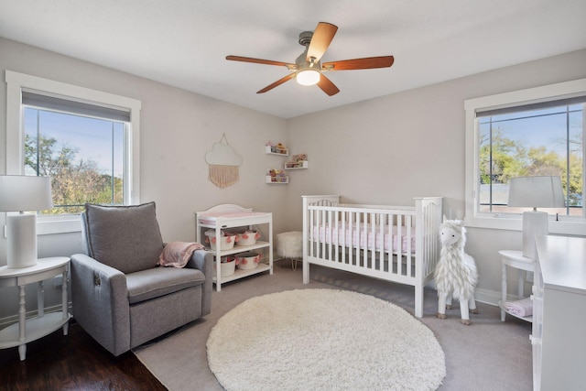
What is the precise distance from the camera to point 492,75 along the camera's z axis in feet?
8.59

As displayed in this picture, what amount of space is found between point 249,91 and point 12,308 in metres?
2.96

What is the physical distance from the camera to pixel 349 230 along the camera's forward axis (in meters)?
2.85

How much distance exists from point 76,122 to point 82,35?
0.84m

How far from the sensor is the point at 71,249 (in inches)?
95.4

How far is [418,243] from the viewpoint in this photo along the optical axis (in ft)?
7.78

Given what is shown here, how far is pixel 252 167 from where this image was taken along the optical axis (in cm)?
395

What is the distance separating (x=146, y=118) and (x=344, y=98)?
235cm

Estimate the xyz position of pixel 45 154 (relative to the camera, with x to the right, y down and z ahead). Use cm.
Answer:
(-218, -36, 235)

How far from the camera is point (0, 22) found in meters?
1.89

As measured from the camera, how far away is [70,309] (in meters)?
2.40

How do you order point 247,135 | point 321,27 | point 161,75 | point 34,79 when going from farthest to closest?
point 247,135
point 161,75
point 34,79
point 321,27

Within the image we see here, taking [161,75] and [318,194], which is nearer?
[161,75]

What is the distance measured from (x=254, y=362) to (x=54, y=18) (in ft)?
8.80

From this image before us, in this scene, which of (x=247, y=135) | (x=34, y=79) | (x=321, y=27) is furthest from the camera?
(x=247, y=135)

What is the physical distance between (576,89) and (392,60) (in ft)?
5.72

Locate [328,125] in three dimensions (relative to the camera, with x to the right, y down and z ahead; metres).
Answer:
(0.51, -1.01, 3.90)

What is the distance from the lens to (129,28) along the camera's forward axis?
1967mm

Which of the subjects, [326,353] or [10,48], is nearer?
[326,353]

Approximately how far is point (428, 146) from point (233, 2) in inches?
95.1

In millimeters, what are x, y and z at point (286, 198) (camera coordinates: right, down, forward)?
(-115, 46, 4465)

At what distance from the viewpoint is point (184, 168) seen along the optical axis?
3.19 m

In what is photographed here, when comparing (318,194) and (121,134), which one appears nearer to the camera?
(121,134)
